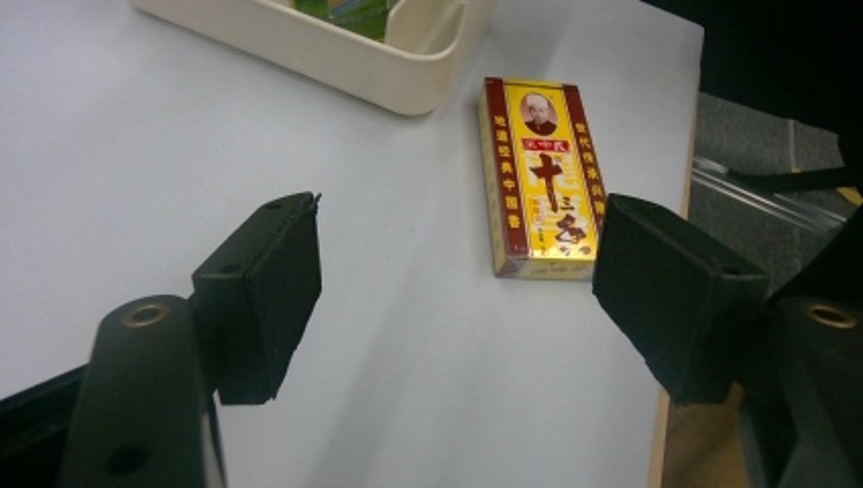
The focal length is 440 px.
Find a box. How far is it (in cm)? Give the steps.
Location: (544, 177)
Edge pixels: (487, 183), (598, 173)
Apparent size = sqrt((598 - 487)^2 + (183 - 173)^2) = 111 px
True size: about 6.1 cm
Distance from the camera = focal length * true size / apparent size = 440 * 6.1 / 111 = 24.2 cm
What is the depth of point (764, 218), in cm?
122.1
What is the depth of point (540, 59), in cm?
31.7
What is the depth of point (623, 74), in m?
0.32
